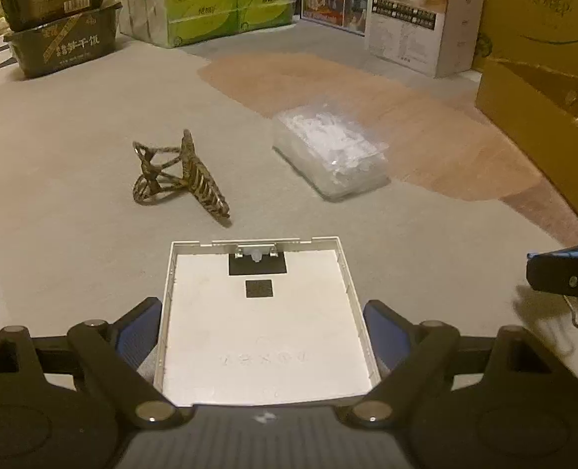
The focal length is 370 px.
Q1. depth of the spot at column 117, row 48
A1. around 52.0 cm

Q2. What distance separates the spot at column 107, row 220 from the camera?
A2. around 22.4 cm

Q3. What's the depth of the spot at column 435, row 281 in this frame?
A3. around 20.1 cm

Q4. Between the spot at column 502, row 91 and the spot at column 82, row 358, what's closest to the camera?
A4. the spot at column 82, row 358

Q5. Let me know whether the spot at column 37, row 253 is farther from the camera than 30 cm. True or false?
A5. false

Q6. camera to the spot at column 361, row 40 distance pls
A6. around 56.0 cm

